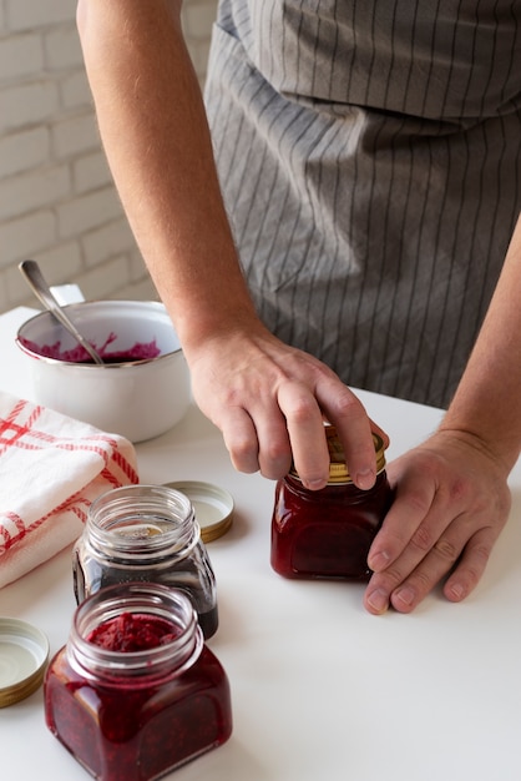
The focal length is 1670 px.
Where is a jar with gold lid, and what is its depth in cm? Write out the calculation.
Location: (328, 519)
Endpoints: (291, 577), (382, 439)
Size in the image = √((382 - 291)² + (577 - 439)²) = 165 px
Actual size ≈ 11.3 cm
Distance from the camera = focal length × actual size / size in the image = 1670 × 11.3 / 165 = 114.4 cm
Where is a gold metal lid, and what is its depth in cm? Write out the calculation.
Location: (340, 457)
Endpoints: (292, 465), (384, 449)
Size in the image = √((384 - 292)² + (465 - 449)²) = 93 px
Actual size ≈ 6.4 cm
Distance from the camera = focal length × actual size / size in the image = 1670 × 6.4 / 93 = 114.9 cm
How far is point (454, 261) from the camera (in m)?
1.592
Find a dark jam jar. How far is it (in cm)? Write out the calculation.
Location: (136, 685)
Endpoints: (131, 585), (141, 780)
Size in the image = √((141 - 131)² + (780 - 585)²) = 195 px
Actual size ≈ 11.6 cm
Distance from the camera = focal length × actual size / size in the image = 1670 × 11.6 / 195 = 99.3 cm
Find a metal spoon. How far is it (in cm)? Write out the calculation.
Location: (54, 305)
Endpoints: (21, 261), (101, 364)
Size in the image = √((101 - 21)² + (364 - 261)²) = 130 px
Actual size ≈ 11.0 cm
Distance from the camera = focal length × actual size / size in the image = 1670 × 11.0 / 130 = 141.3 cm
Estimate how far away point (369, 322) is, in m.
1.620
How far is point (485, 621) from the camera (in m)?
1.132
